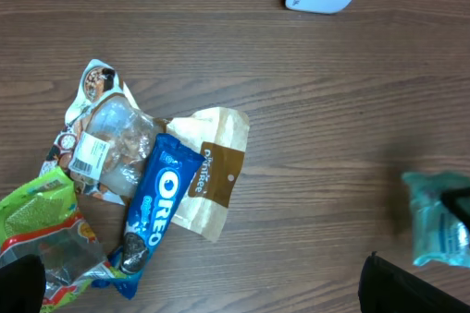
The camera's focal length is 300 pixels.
Input: Relative to the gripper, is the snack bag located at column 33, row 224 on the left? (Y/N)
Output: Y
Input: How deep is the packet located at column 103, row 143 relative to the fingertips, in the gripper's pointing direction in metres? Reply in plain English.
Output: Approximately 0.238 meters.
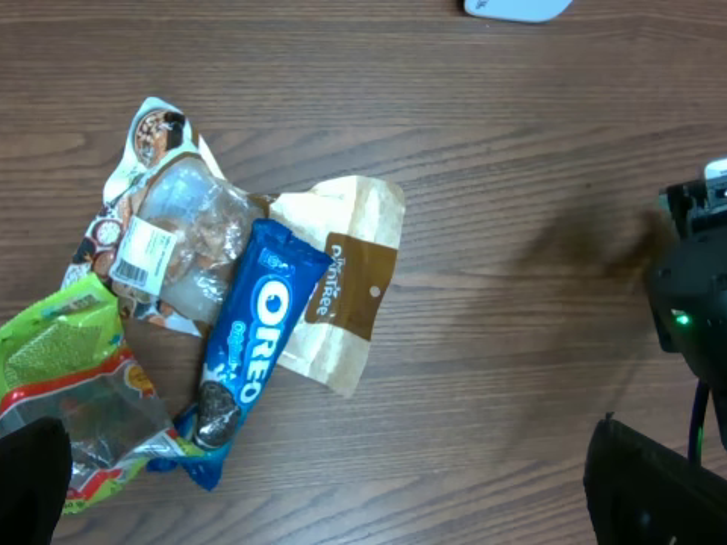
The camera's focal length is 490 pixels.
Input: Relative to the gripper, is the packet located at column 170, row 194 on the left? (Y/N)
Output: Y
Input: How deep is the packet located at column 170, row 194 relative to the fingertips, in the gripper's pointing direction in metres? Reply in plain English.
Output: Approximately 0.247 meters.
